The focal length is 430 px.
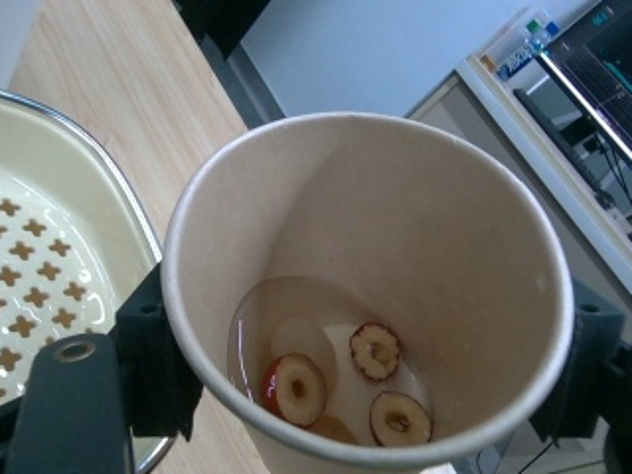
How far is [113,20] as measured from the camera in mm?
438

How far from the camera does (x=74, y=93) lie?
1.139 ft

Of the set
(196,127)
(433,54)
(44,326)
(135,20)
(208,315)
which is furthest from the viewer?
(433,54)

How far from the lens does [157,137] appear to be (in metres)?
0.384

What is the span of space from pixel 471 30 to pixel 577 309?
1.418 meters

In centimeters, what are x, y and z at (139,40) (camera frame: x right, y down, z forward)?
(-18.6, -20.7, 44.8)

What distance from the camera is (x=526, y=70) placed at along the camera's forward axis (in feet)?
4.853

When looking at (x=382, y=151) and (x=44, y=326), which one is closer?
(x=382, y=151)

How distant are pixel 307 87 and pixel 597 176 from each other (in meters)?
1.115

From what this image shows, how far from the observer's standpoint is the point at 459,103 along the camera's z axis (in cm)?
134.8

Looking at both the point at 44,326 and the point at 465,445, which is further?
the point at 44,326

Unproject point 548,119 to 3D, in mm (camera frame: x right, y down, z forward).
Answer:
(823, -417, 1522)

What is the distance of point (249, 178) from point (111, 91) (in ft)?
1.144

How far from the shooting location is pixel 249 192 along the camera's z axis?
0.096m

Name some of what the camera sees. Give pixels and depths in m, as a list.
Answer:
- paper cup [368, 297]: 0.144 m

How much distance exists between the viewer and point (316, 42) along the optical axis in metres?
1.598

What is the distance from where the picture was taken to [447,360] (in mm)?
112

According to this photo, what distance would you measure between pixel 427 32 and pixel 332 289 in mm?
1422
